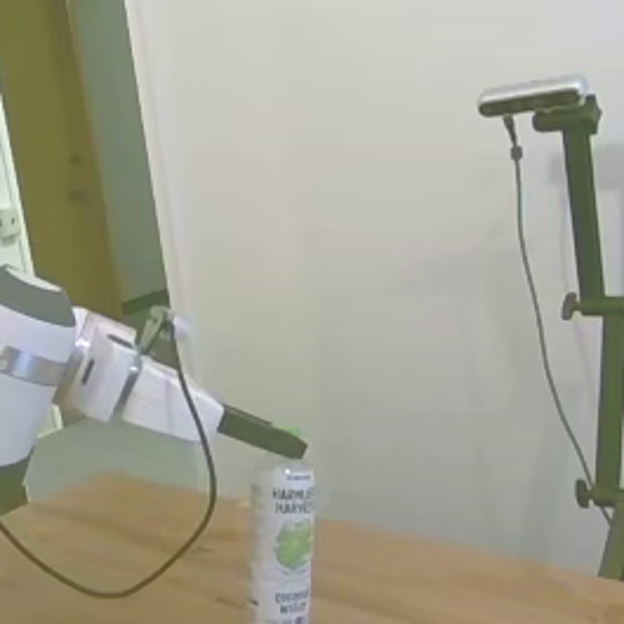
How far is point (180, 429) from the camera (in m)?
0.739
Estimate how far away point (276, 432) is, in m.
0.833
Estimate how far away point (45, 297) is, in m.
0.691
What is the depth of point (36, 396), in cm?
69.5
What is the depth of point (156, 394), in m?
0.735
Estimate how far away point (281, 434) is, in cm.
83.5
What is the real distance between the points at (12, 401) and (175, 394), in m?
0.128
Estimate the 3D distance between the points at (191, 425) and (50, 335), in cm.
13.4
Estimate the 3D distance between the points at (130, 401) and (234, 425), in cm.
11.7
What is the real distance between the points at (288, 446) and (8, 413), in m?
0.269
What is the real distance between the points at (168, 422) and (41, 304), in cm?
13.8
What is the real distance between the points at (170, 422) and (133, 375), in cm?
4.9
